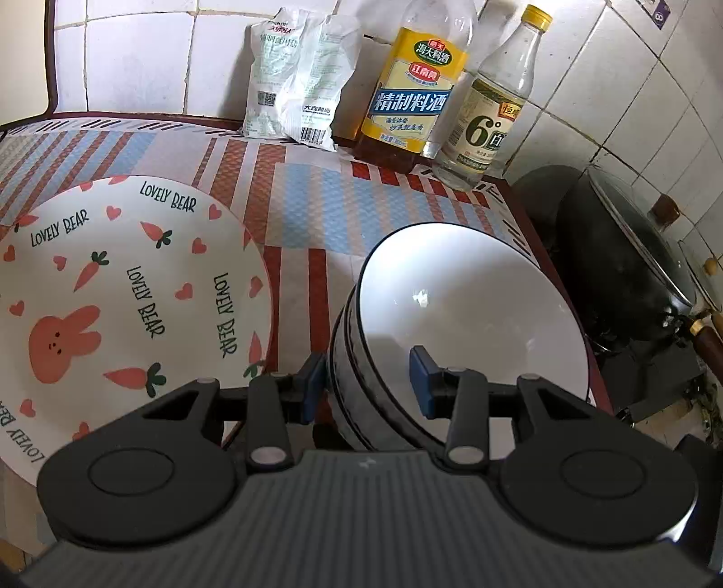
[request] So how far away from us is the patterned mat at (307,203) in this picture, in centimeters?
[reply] Roughly 28.9 cm from the viewpoint.
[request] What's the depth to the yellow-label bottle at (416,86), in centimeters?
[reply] The yellow-label bottle at (416,86) sits about 29.0 cm away.
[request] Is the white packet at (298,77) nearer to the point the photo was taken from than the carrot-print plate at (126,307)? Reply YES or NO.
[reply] NO
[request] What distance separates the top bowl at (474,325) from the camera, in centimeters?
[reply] Roughly 16.8 cm.
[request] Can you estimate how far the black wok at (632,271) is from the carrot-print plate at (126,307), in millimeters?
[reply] Straight line: 452 mm.
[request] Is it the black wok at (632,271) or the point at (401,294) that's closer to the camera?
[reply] Going with the point at (401,294).
